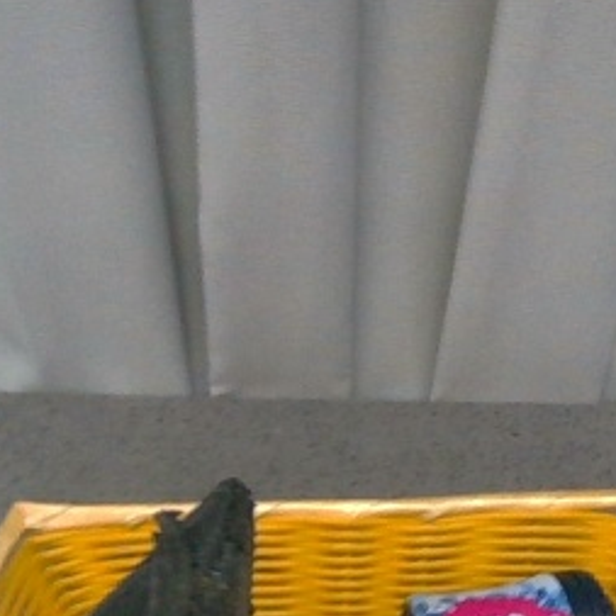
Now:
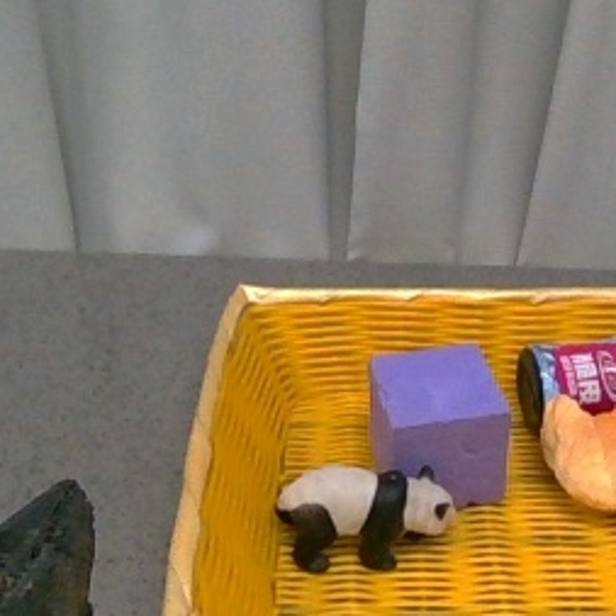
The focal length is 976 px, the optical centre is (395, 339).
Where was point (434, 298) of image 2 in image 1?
[290, 515]
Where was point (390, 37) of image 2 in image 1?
[237, 133]
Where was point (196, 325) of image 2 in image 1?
out of view
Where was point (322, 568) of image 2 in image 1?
out of view
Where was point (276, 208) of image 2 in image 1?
[112, 336]
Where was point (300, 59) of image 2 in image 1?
[122, 156]
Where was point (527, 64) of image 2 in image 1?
[433, 157]
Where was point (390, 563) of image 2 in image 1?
out of view
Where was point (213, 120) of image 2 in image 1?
[14, 232]
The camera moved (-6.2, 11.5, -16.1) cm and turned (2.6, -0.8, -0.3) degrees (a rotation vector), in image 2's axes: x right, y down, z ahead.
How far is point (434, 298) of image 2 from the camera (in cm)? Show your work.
Same point in image 1: (290, 515)
Lens distortion: small
With the camera's turn undone = (290, 515) rotated by (-2.6, 0.8, 0.3) degrees = (302, 560)
Disparity in y = 560 − 298 = 262 px
Pixels from centre = 560 − 339 = 221 px
Depth = (focal length × move down − pixels from centre × move ahead) ÷ disparity = (976 × 11.5 − 221 × (-16.1)) ÷ 262 = (11224 − (-3558.1)) ÷ 262 = 14782.1 ÷ 262 = 56.4 cm
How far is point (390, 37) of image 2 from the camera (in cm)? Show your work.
Same point in image 1: (237, 133)
Lens distortion: small
With the camera's turn undone = (237, 133) rotated by (-2.6, 0.8, 0.3) degrees = (253, 178)
Disparity in y = 178 − 37 = 141 px
Pixels from centre = 178 − 339 = -161 px
Depth = (focal length × move down − pixels from centre × move ahead) ÷ disparity = (976 × 11.5 − (-161) × (-16.1)) ÷ 141 = (11224 − 2592.1) ÷ 141 = 8631.9 ÷ 141 = 61.2 cm
